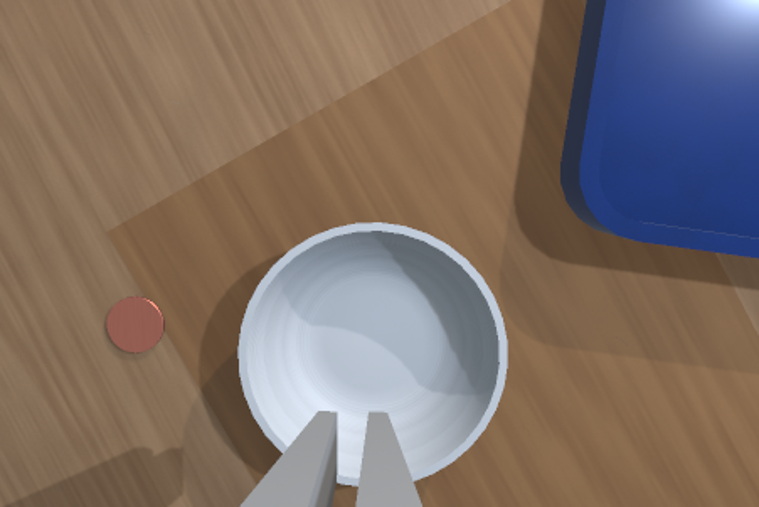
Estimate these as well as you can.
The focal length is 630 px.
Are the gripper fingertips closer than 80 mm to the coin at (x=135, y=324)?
nope
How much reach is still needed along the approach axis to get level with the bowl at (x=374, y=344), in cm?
8.9 cm
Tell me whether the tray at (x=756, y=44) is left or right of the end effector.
right
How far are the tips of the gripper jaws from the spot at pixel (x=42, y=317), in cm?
16.0 cm
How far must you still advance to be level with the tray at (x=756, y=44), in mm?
94 mm
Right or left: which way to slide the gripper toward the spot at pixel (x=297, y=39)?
left
